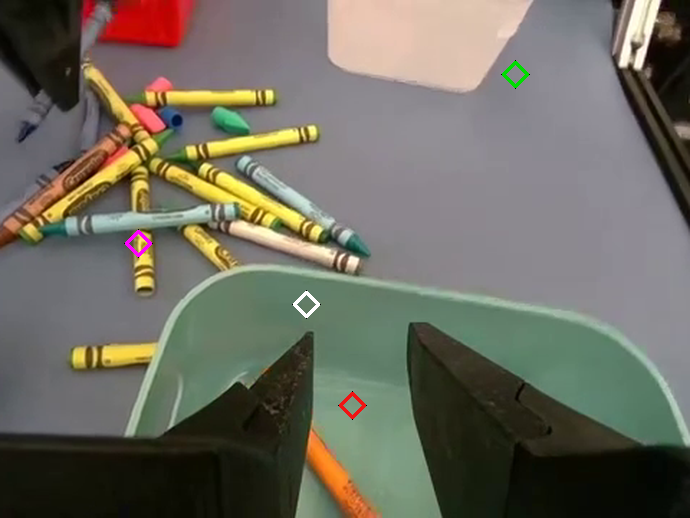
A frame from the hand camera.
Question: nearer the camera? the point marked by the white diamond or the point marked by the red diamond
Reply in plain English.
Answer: The point marked by the white diamond is closer.

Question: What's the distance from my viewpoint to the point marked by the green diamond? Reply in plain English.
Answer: 14.3in.

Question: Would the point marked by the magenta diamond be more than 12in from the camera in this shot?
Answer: no

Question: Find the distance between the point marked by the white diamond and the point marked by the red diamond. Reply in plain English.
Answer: Just about 2.0in.

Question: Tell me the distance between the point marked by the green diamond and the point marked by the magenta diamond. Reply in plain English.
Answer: approx 11.9in

